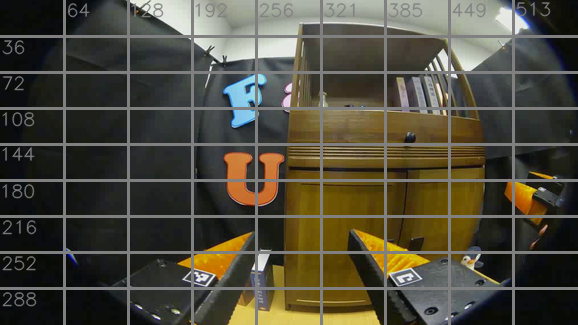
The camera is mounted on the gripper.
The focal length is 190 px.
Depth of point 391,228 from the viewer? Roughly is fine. 346 millimeters
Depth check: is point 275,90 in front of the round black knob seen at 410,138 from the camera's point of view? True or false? false
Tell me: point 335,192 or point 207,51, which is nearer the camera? point 335,192
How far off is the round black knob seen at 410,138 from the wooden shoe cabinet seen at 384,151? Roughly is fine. 71 millimeters
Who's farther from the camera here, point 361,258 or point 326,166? point 326,166
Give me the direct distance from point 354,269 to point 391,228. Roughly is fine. 154 millimeters
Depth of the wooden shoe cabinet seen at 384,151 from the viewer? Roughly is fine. 351 millimeters
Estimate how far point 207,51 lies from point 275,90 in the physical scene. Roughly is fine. 537 millimeters
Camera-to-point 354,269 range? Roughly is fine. 360 millimeters
